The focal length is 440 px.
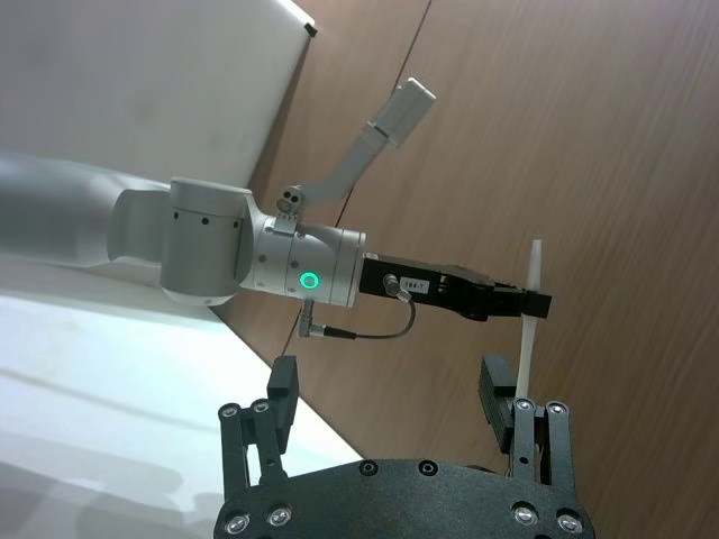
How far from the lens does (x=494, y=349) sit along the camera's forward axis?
510 millimetres

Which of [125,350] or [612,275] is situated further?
[125,350]

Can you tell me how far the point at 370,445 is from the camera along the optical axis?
0.61m

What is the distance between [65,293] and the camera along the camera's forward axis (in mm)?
703

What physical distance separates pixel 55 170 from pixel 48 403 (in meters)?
0.27

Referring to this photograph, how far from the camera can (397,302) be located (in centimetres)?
62.9

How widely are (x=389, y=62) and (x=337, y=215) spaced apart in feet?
0.92

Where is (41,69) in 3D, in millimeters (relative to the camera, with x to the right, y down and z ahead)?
(-519, -326, 707)

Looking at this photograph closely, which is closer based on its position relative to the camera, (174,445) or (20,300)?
(174,445)

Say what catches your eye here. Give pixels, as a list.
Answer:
- straw (527,350)

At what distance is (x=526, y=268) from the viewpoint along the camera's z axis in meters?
0.51

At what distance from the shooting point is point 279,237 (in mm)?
310

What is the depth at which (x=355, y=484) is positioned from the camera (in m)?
0.11

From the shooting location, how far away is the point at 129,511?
355 mm

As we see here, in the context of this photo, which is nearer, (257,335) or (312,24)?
(257,335)

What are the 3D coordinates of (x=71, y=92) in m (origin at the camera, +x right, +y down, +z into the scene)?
(-0.494, -0.302, 0.742)

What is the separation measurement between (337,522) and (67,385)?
0.50 metres

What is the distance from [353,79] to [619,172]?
0.53 metres
